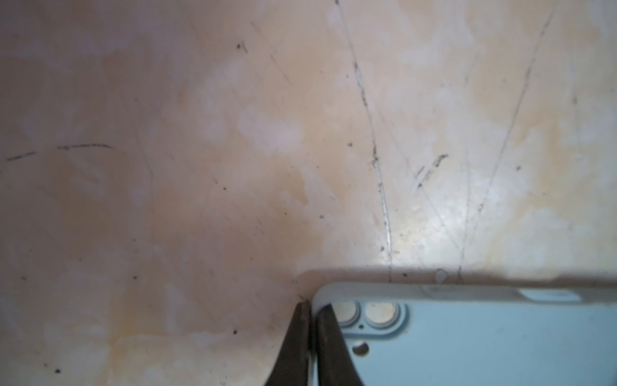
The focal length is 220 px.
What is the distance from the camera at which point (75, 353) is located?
10.8 cm

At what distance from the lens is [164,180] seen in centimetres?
9.0

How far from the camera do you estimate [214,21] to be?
79 millimetres

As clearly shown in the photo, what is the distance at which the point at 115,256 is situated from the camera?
0.097 meters

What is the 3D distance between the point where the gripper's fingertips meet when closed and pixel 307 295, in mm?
8

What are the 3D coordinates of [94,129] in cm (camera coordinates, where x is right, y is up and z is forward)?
(-8.8, 2.3, 8.7)

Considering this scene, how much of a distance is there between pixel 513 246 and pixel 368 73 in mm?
89

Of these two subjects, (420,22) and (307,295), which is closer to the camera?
(420,22)

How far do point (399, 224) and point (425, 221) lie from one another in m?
0.010

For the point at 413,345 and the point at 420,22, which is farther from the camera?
the point at 413,345

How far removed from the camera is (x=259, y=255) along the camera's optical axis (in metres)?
0.095

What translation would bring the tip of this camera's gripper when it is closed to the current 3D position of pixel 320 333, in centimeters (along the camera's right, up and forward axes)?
(0.3, 0.5, -1.9)

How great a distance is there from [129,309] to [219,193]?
7.1 cm

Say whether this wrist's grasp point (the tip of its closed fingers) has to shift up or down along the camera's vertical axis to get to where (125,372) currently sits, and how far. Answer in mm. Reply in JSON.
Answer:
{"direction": "down", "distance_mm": 35}

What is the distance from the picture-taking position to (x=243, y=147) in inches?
3.42

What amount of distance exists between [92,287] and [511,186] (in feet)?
0.613

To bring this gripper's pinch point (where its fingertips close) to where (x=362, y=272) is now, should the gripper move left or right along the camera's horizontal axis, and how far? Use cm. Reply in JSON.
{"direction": "right", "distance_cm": 2.2}

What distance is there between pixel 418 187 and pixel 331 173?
0.115 feet

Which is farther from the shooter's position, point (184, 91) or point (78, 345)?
point (78, 345)

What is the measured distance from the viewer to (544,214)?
0.088m

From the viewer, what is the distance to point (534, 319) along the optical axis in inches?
3.72

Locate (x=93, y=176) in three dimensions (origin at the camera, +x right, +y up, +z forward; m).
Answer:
(-0.092, 0.005, 0.091)

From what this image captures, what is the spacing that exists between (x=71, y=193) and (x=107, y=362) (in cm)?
8.1

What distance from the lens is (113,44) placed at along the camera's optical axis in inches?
3.20

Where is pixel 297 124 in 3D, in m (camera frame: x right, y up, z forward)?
(-0.006, 0.024, 0.085)
